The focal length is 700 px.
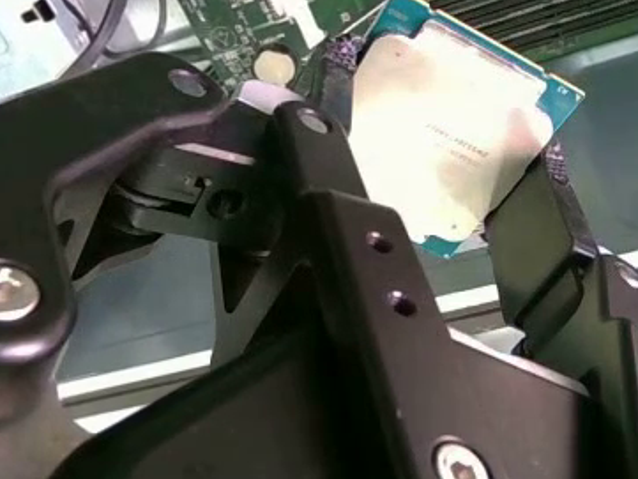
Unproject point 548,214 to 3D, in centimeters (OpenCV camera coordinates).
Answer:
(4.4, -0.5, 13.2)

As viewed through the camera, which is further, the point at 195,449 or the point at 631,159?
the point at 631,159

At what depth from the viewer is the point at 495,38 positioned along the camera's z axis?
31.6 centimetres

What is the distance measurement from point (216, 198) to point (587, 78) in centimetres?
24.5

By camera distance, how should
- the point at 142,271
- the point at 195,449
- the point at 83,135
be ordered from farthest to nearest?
the point at 142,271
the point at 83,135
the point at 195,449

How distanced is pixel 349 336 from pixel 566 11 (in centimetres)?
27.7

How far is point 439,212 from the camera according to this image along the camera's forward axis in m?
0.152

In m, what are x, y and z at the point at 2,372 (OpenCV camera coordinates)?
(-0.028, 0.012, 0.066)

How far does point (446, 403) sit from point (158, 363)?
199mm

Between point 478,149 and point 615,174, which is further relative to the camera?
point 615,174

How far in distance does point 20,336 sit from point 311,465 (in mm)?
29

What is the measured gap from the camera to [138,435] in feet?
0.210

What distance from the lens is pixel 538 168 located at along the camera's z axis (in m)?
0.142

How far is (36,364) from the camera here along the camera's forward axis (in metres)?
0.068

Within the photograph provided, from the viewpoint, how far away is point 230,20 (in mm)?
326

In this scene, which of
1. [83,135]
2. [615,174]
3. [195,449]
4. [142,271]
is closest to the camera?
[195,449]

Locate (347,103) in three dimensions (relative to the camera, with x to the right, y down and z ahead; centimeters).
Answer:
(0.5, -2.6, 12.9)

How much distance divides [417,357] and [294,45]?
0.278 m

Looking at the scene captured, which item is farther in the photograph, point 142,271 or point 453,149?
point 142,271

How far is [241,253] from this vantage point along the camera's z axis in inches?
4.71

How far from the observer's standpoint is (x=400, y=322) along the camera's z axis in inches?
3.06

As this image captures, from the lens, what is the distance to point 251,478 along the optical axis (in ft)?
0.211

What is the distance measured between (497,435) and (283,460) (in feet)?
0.080
